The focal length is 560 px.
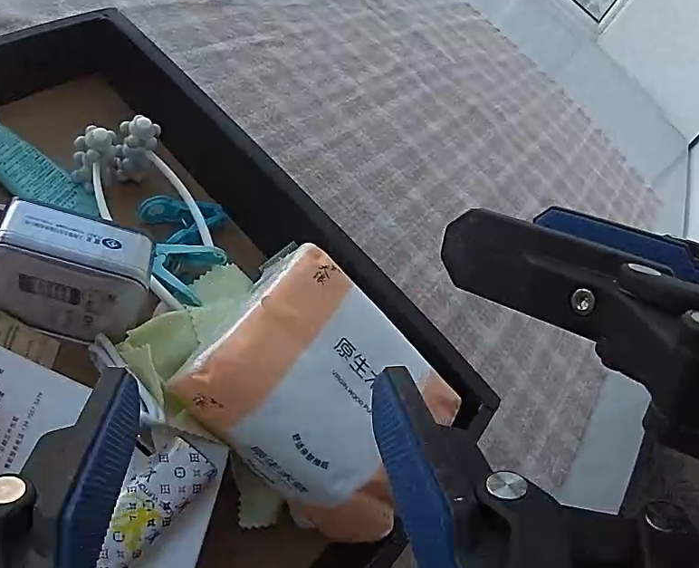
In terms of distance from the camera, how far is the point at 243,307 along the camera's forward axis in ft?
0.737

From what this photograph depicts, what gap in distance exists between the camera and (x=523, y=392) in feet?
1.246

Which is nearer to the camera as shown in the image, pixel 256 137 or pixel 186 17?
pixel 256 137

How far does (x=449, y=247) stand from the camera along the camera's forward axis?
12.7 centimetres

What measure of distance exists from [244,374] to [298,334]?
28mm

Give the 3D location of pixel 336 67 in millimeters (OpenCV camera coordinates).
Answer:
(-8, -196, 480)

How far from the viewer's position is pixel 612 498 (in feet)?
1.230

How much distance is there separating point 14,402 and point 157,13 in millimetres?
355

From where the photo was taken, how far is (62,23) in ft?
0.934

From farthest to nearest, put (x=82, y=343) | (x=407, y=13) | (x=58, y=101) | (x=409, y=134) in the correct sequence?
(x=407, y=13) → (x=409, y=134) → (x=58, y=101) → (x=82, y=343)

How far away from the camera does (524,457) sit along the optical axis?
0.349 metres

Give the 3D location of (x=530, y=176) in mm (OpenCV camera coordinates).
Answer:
(189, -107, 548)

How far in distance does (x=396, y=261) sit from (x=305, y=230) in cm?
10.0

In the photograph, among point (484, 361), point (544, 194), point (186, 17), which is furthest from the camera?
point (544, 194)

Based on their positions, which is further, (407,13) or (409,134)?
(407,13)

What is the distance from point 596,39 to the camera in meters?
1.097

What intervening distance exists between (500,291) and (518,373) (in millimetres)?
289

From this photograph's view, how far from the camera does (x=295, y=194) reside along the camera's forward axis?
0.981 ft

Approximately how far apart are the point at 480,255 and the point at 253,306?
11.6cm

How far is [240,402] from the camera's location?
0.652 feet

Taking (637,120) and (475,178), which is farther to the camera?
(637,120)

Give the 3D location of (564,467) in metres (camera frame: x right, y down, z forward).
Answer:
(0.157, 0.132, 0.364)
